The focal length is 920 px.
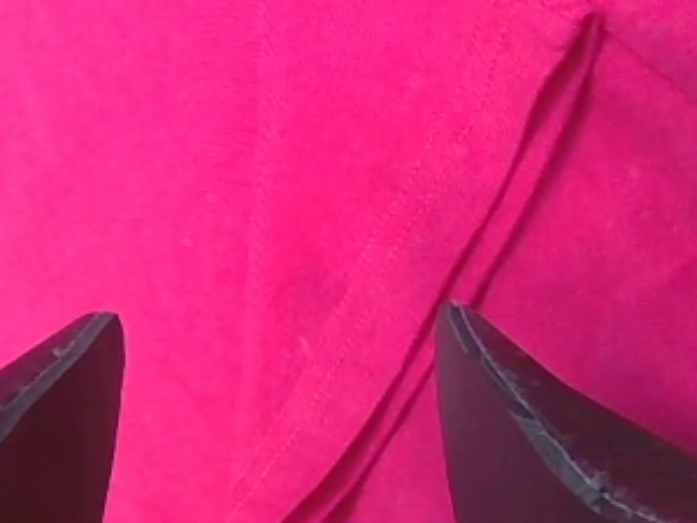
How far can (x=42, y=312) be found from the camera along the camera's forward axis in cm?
29.1

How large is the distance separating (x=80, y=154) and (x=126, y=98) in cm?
2.5

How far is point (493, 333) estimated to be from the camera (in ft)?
0.43

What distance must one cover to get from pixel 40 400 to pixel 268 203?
0.463ft

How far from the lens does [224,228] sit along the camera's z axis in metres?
0.25

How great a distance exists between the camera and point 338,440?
228 millimetres

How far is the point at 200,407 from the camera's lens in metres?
0.26

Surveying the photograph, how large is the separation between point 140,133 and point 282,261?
6.6 centimetres

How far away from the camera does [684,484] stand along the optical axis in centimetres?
8.0

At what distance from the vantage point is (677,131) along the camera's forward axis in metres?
0.19

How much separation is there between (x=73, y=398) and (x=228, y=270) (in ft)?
0.45

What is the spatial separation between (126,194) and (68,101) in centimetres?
3.9

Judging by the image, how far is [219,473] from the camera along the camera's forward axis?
0.835ft

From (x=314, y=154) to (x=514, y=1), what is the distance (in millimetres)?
63

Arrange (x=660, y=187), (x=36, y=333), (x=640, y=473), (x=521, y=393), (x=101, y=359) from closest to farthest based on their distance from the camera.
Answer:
1. (x=640, y=473)
2. (x=521, y=393)
3. (x=101, y=359)
4. (x=660, y=187)
5. (x=36, y=333)

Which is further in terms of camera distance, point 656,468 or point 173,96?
point 173,96

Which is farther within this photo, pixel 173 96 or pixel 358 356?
pixel 173 96

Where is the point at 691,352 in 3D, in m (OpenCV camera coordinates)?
(0.069, 0.018, 0.188)

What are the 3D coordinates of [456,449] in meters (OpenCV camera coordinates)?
(0.015, 0.027, 0.134)

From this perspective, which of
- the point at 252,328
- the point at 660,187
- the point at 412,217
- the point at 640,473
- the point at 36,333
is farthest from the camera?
the point at 36,333

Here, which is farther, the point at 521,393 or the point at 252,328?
the point at 252,328

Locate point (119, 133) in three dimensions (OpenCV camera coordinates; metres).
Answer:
(-0.069, -0.039, 0.272)

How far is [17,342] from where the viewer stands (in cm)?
29.8
